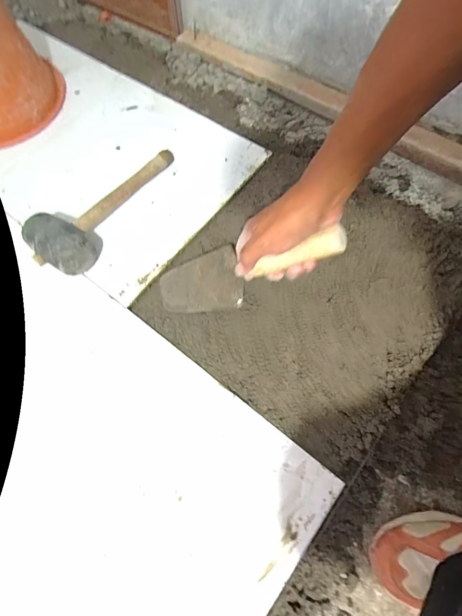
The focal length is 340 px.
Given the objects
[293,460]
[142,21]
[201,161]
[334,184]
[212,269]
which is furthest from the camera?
[142,21]

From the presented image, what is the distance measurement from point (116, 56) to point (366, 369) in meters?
0.976

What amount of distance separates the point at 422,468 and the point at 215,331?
1.143 feet

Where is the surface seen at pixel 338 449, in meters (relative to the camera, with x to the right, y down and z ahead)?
(0.144, 0.189, 0.451)

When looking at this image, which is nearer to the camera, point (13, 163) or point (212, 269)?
point (212, 269)

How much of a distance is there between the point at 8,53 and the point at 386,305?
31.48 inches

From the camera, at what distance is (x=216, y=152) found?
0.646 m

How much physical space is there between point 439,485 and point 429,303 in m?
0.257

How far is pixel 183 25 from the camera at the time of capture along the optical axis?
3.016ft

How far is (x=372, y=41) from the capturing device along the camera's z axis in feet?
2.259

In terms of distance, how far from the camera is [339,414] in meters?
0.465

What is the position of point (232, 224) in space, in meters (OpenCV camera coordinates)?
(0.003, -0.147, 0.595)

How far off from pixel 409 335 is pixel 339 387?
0.130 meters

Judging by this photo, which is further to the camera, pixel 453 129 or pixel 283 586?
pixel 453 129

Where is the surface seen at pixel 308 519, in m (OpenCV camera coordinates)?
(0.094, 0.259, 0.414)

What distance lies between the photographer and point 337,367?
486mm

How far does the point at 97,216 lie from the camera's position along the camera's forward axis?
57.6cm

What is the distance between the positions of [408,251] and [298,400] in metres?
0.299

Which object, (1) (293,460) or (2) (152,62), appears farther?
(2) (152,62)

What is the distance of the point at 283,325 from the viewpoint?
0.515 metres

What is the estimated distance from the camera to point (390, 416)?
45.4 cm

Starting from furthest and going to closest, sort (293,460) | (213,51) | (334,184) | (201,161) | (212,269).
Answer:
(213,51)
(201,161)
(212,269)
(293,460)
(334,184)

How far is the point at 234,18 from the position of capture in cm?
82.0
